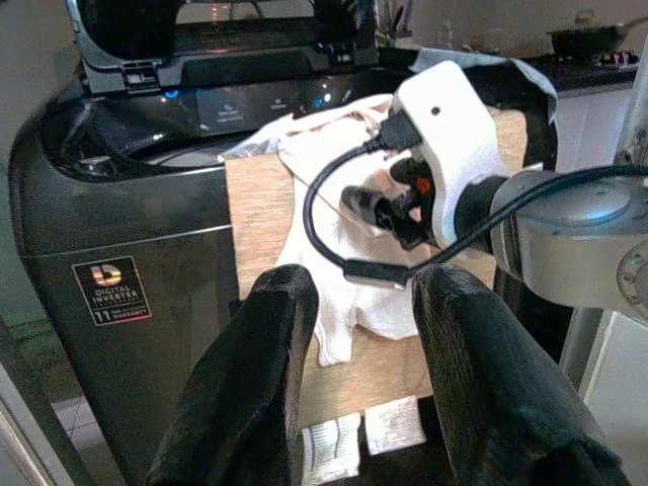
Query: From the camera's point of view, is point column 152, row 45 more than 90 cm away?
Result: No
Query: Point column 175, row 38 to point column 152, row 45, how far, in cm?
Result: 3.6 cm
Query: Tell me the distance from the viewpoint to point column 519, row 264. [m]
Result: 0.214 m
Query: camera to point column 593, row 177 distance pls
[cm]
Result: 19.4 cm
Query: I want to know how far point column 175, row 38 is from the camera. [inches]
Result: 23.9 in
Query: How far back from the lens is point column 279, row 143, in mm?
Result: 335 mm
